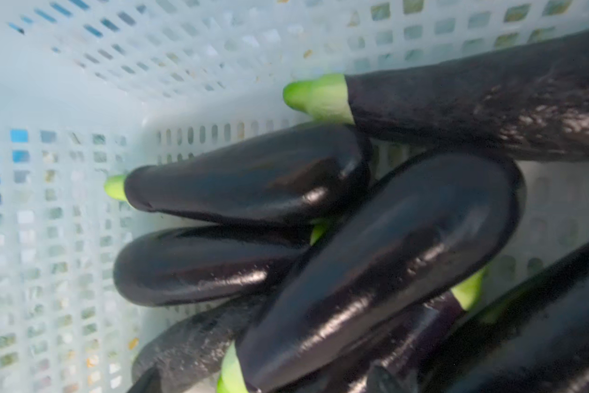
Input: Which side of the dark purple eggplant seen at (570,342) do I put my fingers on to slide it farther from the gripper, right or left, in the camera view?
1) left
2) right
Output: 1
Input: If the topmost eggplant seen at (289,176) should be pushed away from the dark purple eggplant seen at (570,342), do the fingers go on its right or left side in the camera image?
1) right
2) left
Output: 1
